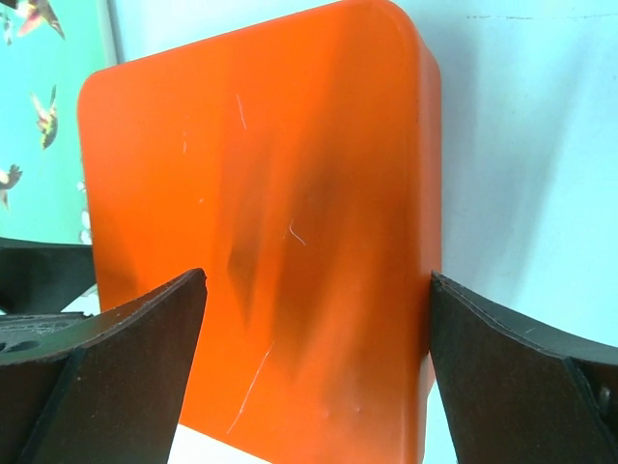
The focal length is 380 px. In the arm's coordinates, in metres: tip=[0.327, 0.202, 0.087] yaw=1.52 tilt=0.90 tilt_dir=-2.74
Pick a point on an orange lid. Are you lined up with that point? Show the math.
Orange lid: at (280, 222)
Spot straight below the gripper: (310, 277)
Offset right in the image ~ -0.009 m
Offset up in the image ~ 0.022 m
Image right, in the arm's axes = (cos(yaw), sin(yaw)) = (cos(1.52), sin(1.52)) = (0.051, 0.999)
Image up, in the arm's axes = (-sin(yaw), cos(yaw)) = (-0.999, 0.051)
Move = offset right * image right + offset up * image up = -0.009 * (0.051, 0.999) + 0.022 * (-0.999, 0.051) = (-0.022, -0.008) m
Goal = tip + move = (0.327, 0.202) + (-0.022, -0.008) = (0.305, 0.194) m
Distance to move = sqrt((-0.022)**2 + (-0.008)**2) = 0.023 m
Lined up (within 0.02 m)? 0.023 >= 0.02, so no
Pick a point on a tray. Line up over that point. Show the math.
Tray: at (47, 97)
Spot straight below the gripper: (310, 277)
Offset right in the image ~ -0.285 m
Offset up in the image ~ 0.116 m
Image right, in the arm's axes = (cos(yaw), sin(yaw)) = (cos(1.52), sin(1.52)) = (0.051, 0.999)
Image up, in the arm's axes = (-sin(yaw), cos(yaw)) = (-0.999, 0.051)
Move = offset right * image right + offset up * image up = -0.285 * (0.051, 0.999) + 0.116 * (-0.999, 0.051) = (-0.130, -0.279) m
Goal = tip + move = (0.327, 0.202) + (-0.130, -0.279) = (0.197, -0.077) m
Distance to move = sqrt((-0.130)**2 + (-0.279)**2) = 0.308 m
Lined up already (within 0.02 m)? 0.308 >= 0.02, so no
